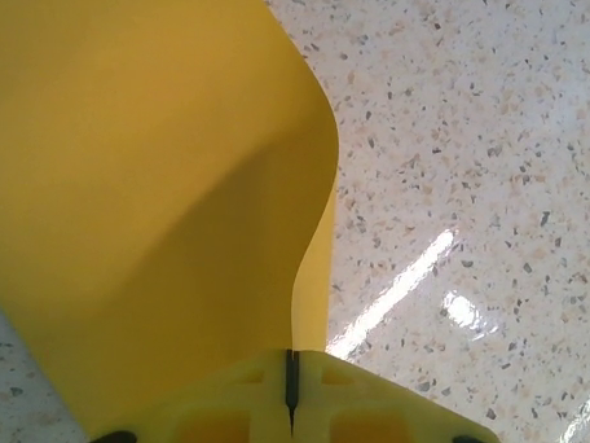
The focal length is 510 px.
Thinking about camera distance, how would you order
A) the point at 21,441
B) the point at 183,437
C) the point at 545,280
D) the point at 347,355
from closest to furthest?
the point at 183,437 → the point at 21,441 → the point at 347,355 → the point at 545,280

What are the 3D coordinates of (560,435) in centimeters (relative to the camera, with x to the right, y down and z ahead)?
(8.5, 6.8, 16.5)

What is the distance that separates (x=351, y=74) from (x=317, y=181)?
0.035 m

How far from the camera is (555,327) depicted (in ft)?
0.547

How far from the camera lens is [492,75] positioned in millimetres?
164

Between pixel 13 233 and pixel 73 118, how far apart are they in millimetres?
31

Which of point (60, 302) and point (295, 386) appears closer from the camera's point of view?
point (295, 386)

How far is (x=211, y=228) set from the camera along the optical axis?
0.133 metres

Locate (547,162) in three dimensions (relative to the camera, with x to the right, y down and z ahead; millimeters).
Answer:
(85, -20, 169)

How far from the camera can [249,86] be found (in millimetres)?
139

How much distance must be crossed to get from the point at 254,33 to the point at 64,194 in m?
0.067

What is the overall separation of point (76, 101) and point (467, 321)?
128mm

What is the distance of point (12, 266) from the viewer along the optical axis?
4.63 inches

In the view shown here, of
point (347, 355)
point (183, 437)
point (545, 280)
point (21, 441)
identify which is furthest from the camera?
point (545, 280)

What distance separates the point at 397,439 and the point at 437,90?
0.117 meters

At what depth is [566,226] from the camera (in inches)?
6.71

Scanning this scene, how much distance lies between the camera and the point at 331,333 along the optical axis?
143 millimetres

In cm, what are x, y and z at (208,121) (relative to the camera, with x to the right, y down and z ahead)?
(-2.3, -2.7, 13.5)

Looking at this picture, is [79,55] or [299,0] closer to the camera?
[79,55]

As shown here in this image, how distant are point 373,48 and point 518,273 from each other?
0.085m

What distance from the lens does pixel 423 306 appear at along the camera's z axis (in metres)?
0.152

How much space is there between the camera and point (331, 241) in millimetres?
144

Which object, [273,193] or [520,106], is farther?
[520,106]
